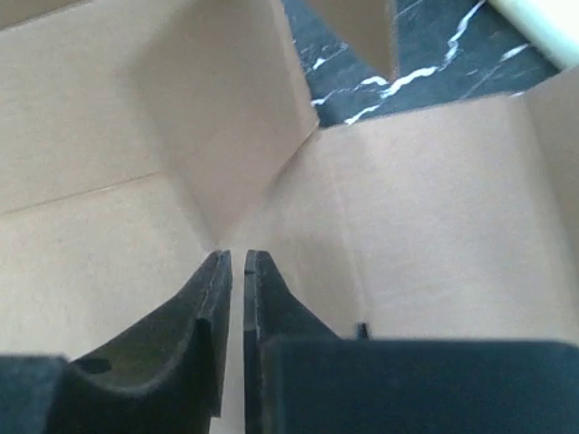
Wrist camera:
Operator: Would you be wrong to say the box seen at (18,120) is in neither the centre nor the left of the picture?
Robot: Yes.
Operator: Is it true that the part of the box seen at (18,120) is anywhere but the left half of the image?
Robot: No.
